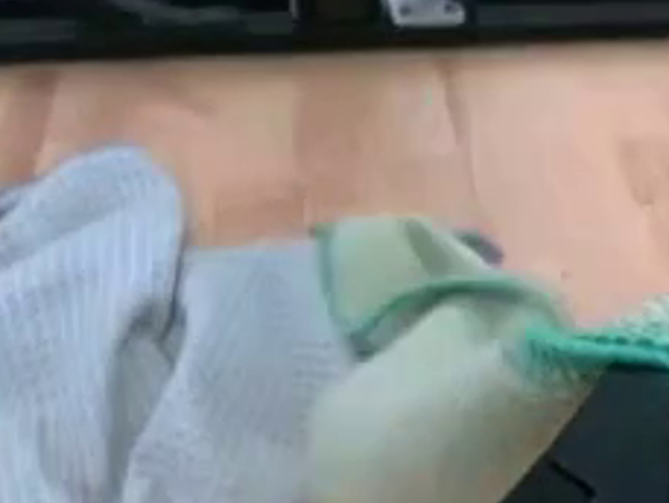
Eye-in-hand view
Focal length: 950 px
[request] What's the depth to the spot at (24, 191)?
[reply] 20.6 in.
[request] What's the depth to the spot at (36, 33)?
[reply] 25.4 in.
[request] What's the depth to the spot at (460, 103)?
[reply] 23.7 in.
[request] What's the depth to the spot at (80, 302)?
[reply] 17.2 in.
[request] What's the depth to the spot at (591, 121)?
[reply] 23.0 in.
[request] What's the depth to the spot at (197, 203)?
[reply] 21.4 in.
